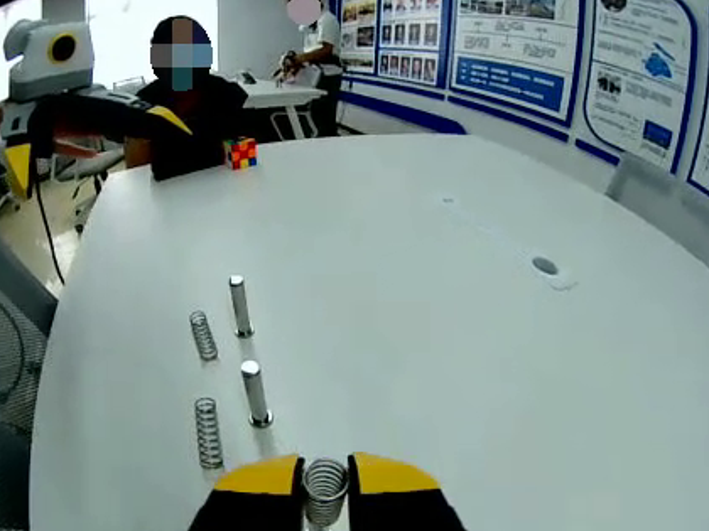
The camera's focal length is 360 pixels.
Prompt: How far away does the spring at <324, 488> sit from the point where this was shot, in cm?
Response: The camera is 9.9 centimeters from the spring at <324, 488>.

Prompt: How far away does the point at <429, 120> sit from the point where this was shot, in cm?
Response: The camera is 303.7 centimeters from the point at <429, 120>.

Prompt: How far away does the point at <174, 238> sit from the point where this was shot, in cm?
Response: The camera is 43.7 centimeters from the point at <174, 238>.

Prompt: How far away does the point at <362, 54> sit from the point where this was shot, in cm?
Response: The camera is 364.5 centimeters from the point at <362, 54>.

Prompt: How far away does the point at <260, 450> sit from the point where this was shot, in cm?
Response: The camera is 20.7 centimeters from the point at <260, 450>.

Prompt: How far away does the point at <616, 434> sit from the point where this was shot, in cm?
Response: The camera is 21.8 centimeters from the point at <616, 434>.

